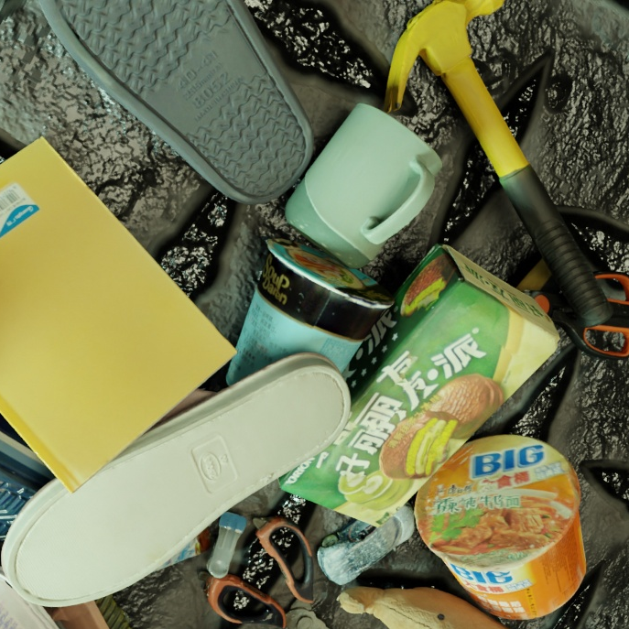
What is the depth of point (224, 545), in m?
0.72
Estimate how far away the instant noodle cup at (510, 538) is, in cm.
78.8
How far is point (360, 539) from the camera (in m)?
0.78
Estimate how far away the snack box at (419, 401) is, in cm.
69.7
